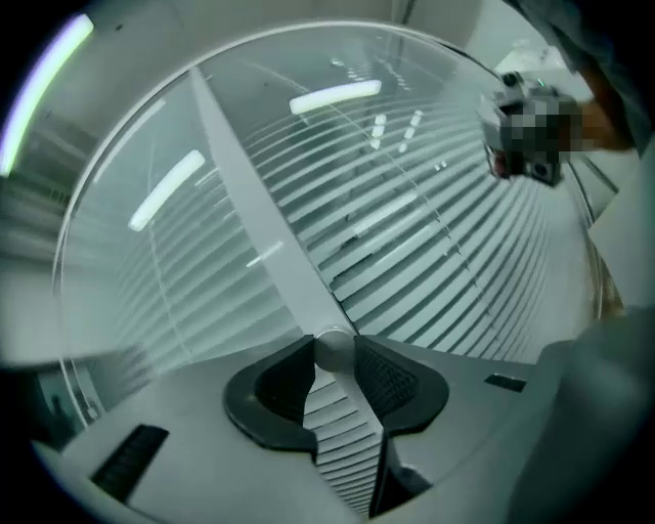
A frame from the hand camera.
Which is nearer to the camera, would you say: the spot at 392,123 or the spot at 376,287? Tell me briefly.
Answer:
The spot at 376,287 is closer to the camera.
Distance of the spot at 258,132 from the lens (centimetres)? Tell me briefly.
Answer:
18.7 cm from the camera.
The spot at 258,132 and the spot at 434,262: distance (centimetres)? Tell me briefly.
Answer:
approx 31.1 cm
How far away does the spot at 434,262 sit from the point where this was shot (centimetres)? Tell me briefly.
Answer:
It's about 16.1 cm away.
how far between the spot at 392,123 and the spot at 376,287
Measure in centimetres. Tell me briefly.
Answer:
25.5 cm or so.
